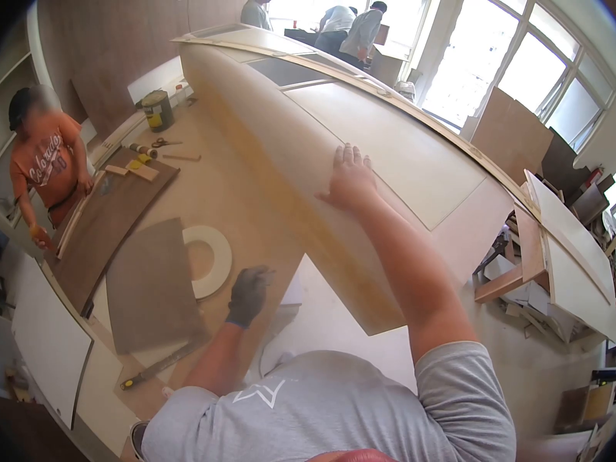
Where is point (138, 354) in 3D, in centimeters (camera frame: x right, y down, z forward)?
(-55.7, 40.1, 54.1)

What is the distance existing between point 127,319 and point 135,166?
70.2 cm

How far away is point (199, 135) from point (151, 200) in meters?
0.390

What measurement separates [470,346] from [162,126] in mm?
1570

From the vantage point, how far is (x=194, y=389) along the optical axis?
31.1 centimetres

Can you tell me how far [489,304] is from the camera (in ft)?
4.554

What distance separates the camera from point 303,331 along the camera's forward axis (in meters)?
1.165

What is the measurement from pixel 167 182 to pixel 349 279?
834 mm

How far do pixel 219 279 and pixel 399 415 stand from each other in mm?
655

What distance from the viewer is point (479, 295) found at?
144.0 centimetres

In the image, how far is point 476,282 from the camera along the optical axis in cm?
156.8

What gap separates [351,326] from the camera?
3.527ft

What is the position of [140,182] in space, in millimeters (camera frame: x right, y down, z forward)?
(-748, -216, 842)

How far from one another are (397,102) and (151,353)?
1.143 m

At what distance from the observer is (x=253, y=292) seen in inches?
22.02

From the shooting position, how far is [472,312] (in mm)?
1315

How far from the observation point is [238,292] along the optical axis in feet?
1.760

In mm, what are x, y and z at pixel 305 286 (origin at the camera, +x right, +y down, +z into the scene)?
(-17, 345, 1431)
